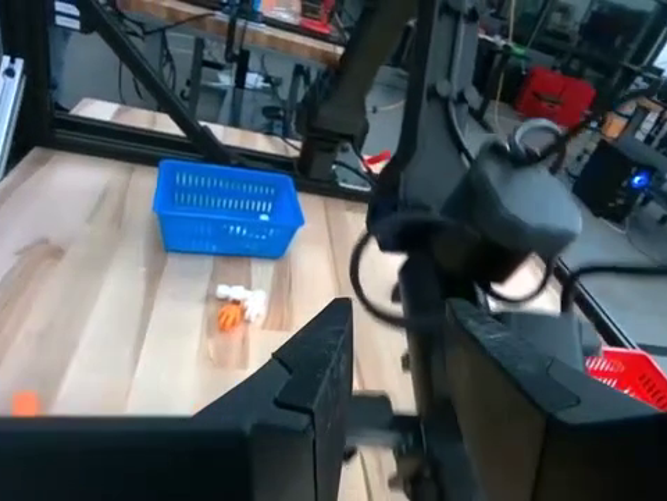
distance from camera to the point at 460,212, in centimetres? around 25.0 centimetres
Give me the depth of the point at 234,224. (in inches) around 18.8 inches
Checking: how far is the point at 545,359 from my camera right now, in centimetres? around 7.3 centimetres
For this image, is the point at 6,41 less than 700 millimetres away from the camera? yes
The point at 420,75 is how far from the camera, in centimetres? around 32.6 centimetres
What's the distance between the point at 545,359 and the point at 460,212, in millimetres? around 184 millimetres
